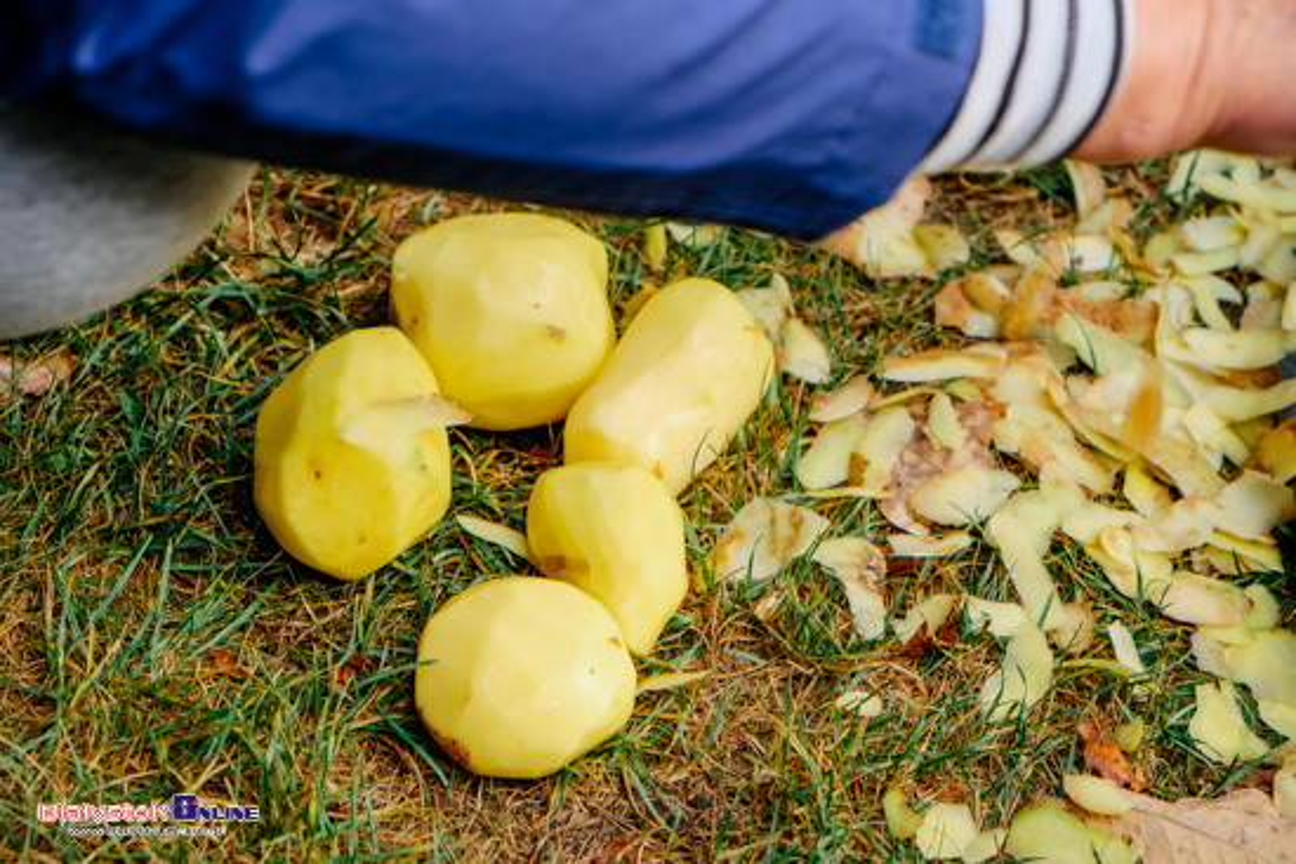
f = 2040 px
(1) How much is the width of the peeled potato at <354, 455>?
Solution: 64 mm
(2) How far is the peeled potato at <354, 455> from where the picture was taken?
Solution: 659 mm
